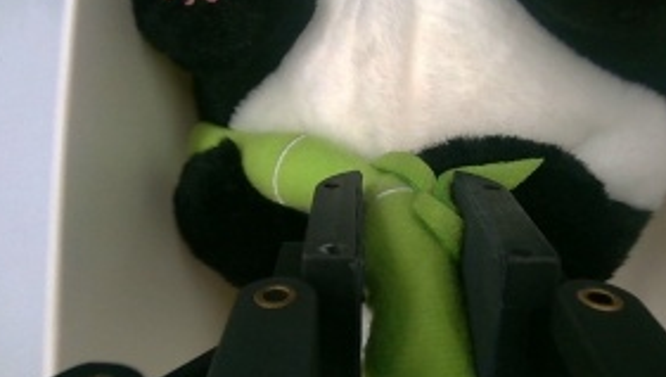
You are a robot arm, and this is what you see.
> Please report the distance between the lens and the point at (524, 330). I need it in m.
0.075
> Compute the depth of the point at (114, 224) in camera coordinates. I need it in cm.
12.7
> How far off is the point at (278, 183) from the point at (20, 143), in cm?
23.7
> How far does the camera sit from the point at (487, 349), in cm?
8.0
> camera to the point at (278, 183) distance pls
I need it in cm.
13.0
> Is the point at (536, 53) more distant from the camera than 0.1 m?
yes
